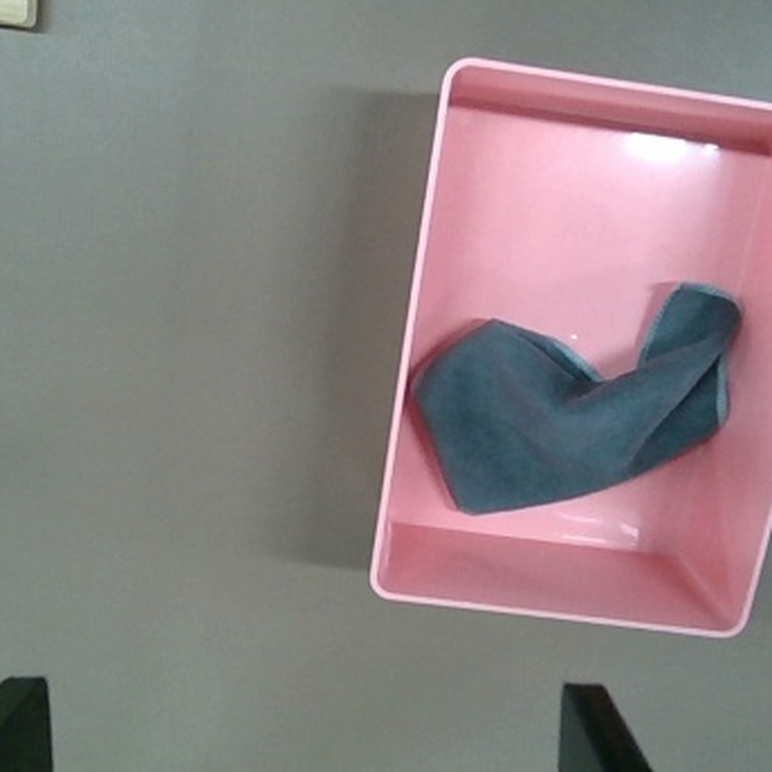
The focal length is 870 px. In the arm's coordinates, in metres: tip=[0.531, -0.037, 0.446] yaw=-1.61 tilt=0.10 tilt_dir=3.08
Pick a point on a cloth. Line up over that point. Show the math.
Cloth: at (528, 427)
Spot straight below the gripper: (350, 335)
Error right in the picture ≈ 0.118 m
Error up in the picture ≈ -0.057 m
Picture right, in the arm's axes = (cos(yaw), sin(yaw)) = (cos(-1.61), sin(-1.61)) = (-0.039, -0.999)
Picture up, in the arm's axes = (-sin(yaw), cos(yaw)) = (0.999, -0.039)
Move = error right · picture right + error up · picture up = 0.118 · (-0.039, -0.999) + (-0.057) · (0.999, -0.039) = (-0.062, -0.116) m
New position = tip + move = (0.531, -0.037) + (-0.062, -0.116) = (0.469, -0.153) m
Length of the move = √((-0.062)² + (-0.116)²) = 0.132 m
Already lined up (within 0.02 m)? 0.132 ≥ 0.02, so no
